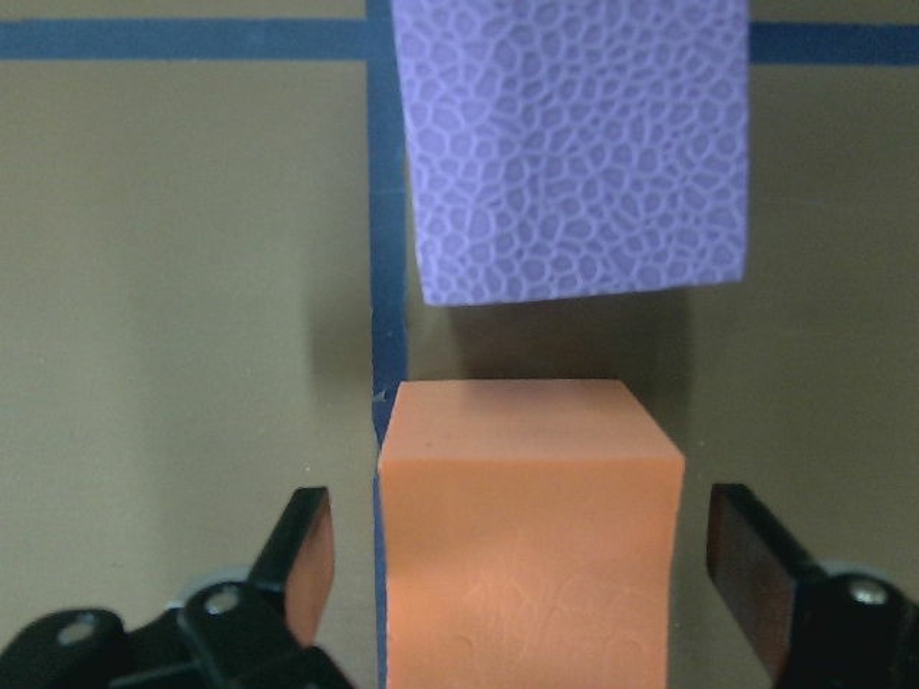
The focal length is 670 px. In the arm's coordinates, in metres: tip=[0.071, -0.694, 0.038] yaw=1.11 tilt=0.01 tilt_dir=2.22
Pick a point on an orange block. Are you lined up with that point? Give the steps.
Orange block: pixel (524, 503)
Spot straight below the gripper: (519, 505)
Gap right in the image ≈ 0.000 m
Gap up in the image ≈ 0.011 m
Image right, in the arm's axes = (cos(yaw), sin(yaw)) = (cos(1.11), sin(1.11)) = (0.445, 0.896)
Image up, in the arm's axes = (-sin(yaw), cos(yaw)) = (-0.896, 0.445)
Move = gap right × image right + gap up × image up = 0.000 × (0.445, 0.896) + 0.011 × (-0.896, 0.445) = (-0.010, 0.005) m
New position = tip + move = (0.071, -0.694) + (-0.010, 0.005) = (0.061, -0.689) m
Distance to move = √((-0.010)² + 0.005²) = 0.011 m
Lined up (within 0.02 m)? 0.011 < 0.02, so yes
